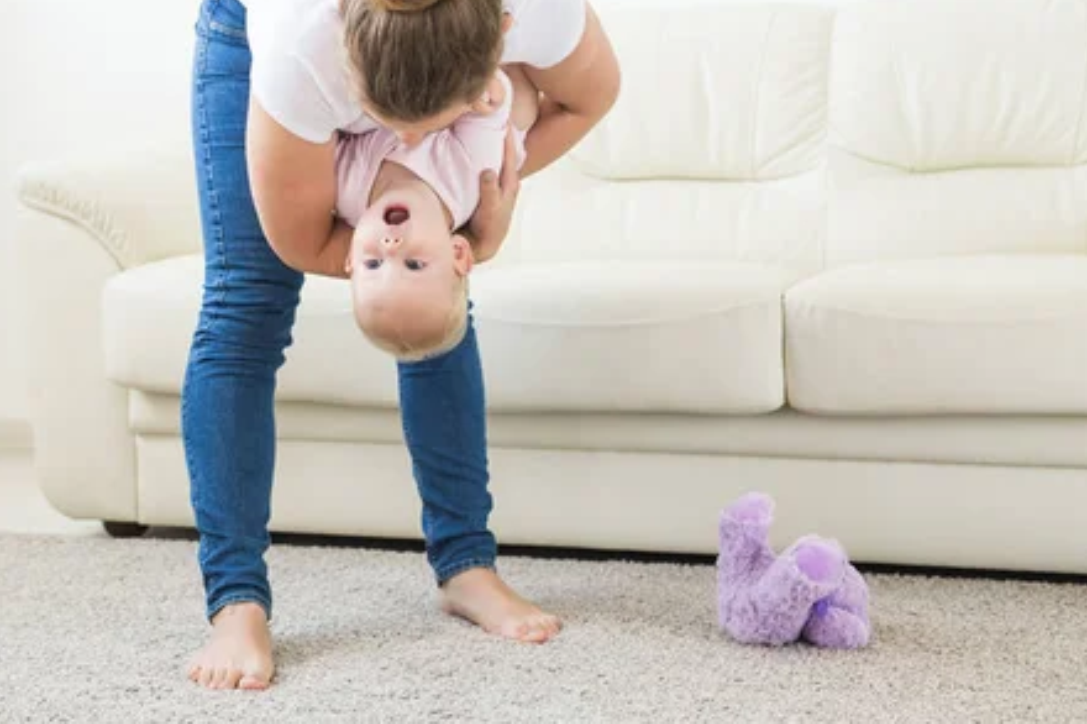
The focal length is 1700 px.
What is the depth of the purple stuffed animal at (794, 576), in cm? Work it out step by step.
Opposite edges: (763, 493), (763, 646)
Physical span ~ 16.8 cm
Span in pixels = 646 - 493 = 153 px
Distance = focal length * physical span / span in pixels = 1700 * 16.8 / 153 = 186.7 cm
